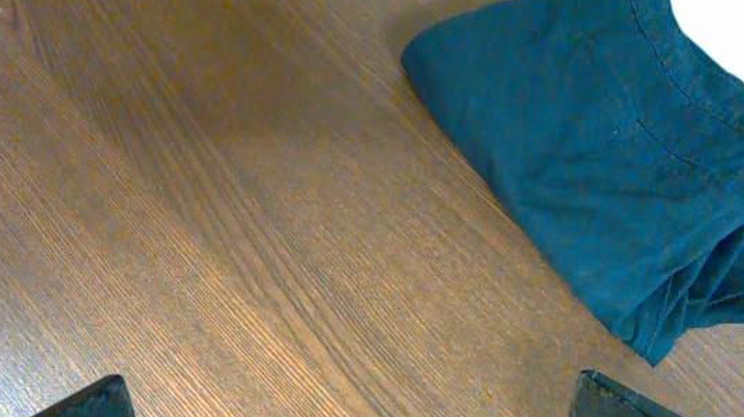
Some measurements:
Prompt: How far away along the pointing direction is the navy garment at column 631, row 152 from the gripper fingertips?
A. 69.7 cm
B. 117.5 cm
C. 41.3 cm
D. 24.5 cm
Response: D

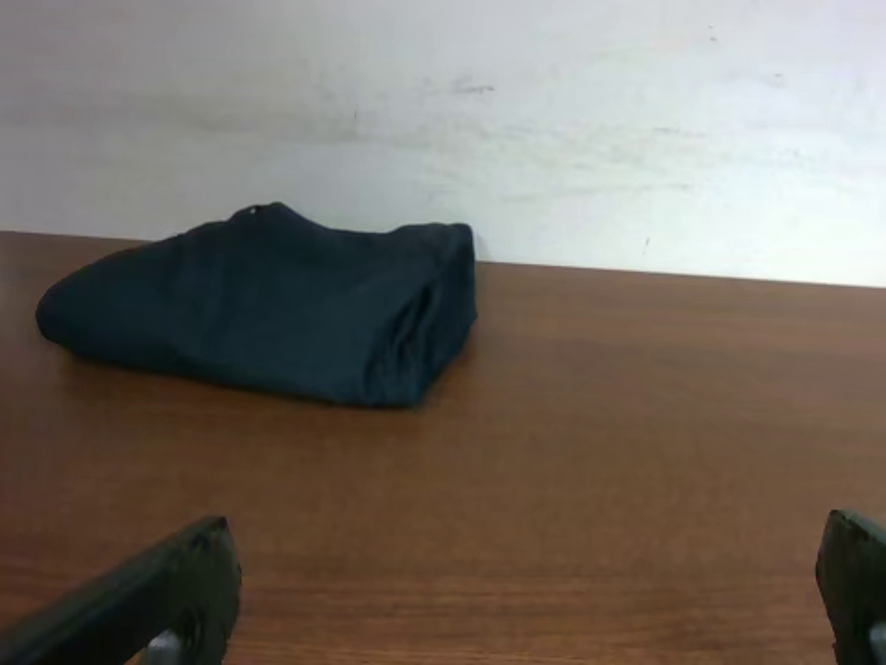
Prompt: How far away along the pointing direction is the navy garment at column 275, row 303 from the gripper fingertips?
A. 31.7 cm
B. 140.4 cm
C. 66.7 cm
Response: A

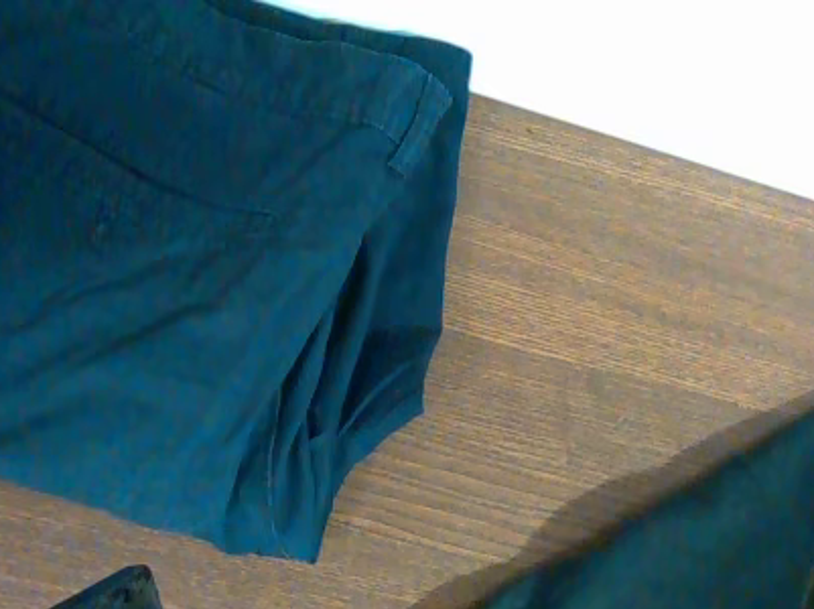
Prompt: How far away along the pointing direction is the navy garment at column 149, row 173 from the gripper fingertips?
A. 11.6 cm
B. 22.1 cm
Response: B

